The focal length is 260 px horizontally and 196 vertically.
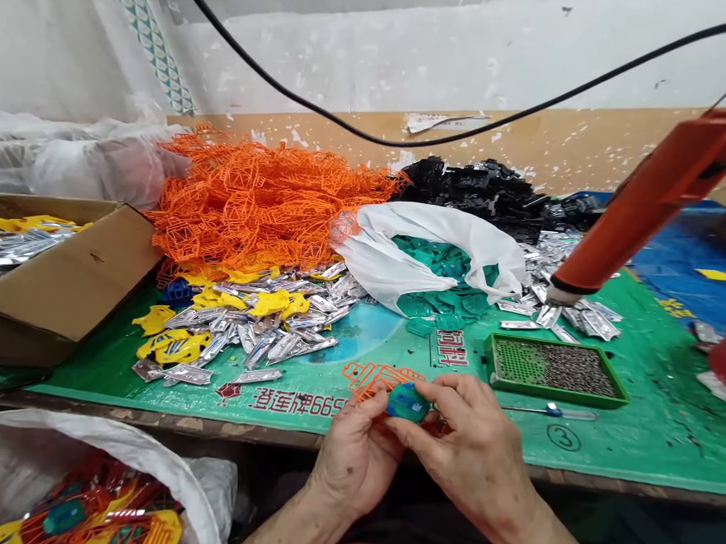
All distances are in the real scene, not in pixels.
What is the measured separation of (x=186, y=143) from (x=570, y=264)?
2.394 ft

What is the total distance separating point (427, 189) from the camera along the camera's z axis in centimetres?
73.1

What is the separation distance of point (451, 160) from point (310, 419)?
899 mm

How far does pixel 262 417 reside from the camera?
29.8 cm

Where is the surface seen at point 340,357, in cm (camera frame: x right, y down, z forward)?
(-3.3, 16.4, 37.2)

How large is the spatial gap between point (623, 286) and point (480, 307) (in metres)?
0.313

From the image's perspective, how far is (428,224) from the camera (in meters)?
0.523

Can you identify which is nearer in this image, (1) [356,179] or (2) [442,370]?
(2) [442,370]

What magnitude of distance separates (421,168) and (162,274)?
716mm

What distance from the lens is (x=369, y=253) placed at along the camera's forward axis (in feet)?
1.614

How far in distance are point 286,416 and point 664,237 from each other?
99.5 centimetres

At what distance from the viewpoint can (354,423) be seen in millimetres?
220

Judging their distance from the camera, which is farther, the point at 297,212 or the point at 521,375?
the point at 297,212

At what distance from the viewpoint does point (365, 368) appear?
0.889 feet

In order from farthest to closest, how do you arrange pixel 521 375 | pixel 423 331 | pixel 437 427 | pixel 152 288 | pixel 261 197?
pixel 261 197 > pixel 152 288 > pixel 423 331 > pixel 521 375 > pixel 437 427

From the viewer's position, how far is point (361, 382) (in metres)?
0.263

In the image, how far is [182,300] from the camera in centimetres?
47.5

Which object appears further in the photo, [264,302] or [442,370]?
[264,302]

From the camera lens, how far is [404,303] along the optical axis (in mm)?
449

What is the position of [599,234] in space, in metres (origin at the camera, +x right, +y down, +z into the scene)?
(0.206, -0.043, 0.226)

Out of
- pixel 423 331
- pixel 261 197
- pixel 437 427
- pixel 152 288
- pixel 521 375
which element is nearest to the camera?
pixel 437 427

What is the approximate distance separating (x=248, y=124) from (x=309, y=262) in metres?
0.667

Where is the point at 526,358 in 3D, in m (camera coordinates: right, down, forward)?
(0.220, 0.155, 0.348)
